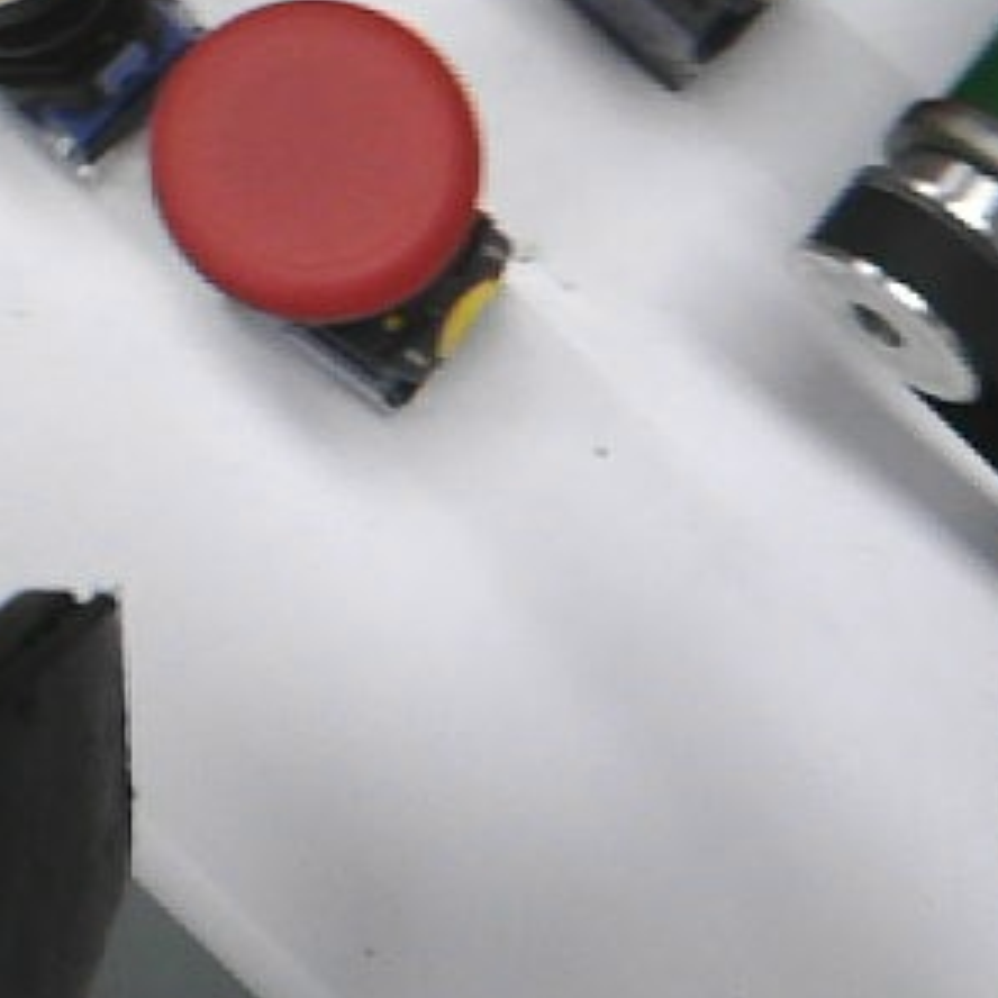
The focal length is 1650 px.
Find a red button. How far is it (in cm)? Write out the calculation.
Pixel: (311, 126)
Endpoints: (153, 161), (480, 161)
Apparent size = 480 - 153 = 327 px
Physical size ≈ 3.7 cm
Distance from the camera = focal length × physical size / apparent size = 1650 × 3.7 / 327 = 18.7 cm
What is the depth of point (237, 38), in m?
0.193
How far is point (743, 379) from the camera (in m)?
0.260
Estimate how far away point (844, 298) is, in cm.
20.2
